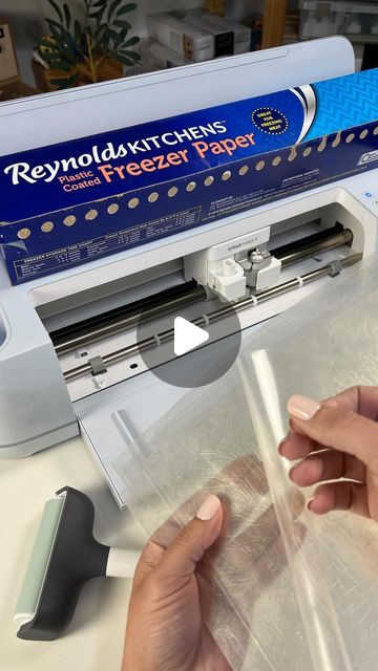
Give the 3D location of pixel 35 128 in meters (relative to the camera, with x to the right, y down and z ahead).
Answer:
(-0.19, -0.25, 0.62)

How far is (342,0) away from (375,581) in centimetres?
124

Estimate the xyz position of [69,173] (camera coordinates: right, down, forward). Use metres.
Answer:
(-0.13, -0.18, 0.57)

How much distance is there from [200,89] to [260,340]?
0.36 metres

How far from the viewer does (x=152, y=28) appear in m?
1.32

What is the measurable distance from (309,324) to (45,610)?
0.41 meters

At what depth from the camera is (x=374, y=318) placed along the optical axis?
0.61 m

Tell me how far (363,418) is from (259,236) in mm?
372

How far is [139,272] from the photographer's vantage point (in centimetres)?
70

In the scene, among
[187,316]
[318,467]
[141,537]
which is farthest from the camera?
[187,316]

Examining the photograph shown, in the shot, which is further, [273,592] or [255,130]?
[255,130]

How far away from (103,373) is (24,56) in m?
1.01

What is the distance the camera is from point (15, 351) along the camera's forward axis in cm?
52

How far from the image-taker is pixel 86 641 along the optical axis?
0.51 metres

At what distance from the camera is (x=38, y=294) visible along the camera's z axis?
1.92 feet

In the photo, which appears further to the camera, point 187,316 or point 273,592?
point 187,316

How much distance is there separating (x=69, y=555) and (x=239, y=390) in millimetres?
245

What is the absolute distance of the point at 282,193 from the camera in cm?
70

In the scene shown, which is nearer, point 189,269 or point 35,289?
point 35,289

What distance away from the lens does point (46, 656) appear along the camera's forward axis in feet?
1.63

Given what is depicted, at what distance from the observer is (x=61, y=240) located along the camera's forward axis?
1.86 ft

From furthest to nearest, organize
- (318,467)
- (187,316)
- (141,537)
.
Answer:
(187,316) > (141,537) > (318,467)

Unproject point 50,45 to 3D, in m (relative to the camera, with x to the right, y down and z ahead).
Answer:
(-0.30, -0.63, 1.13)
